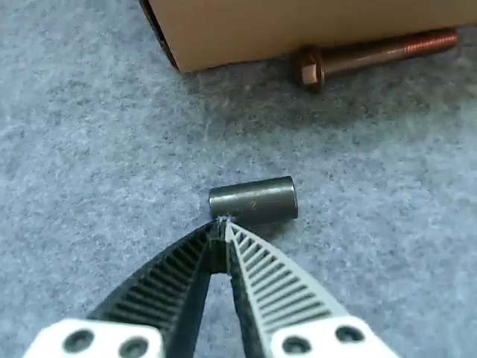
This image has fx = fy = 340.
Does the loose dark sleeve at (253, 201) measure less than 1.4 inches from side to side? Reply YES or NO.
YES.
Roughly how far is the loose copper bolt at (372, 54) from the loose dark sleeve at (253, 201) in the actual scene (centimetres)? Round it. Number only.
9
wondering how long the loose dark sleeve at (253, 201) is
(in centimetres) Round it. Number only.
3
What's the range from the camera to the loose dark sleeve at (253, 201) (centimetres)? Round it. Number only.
13
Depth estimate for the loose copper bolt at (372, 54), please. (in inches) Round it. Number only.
6
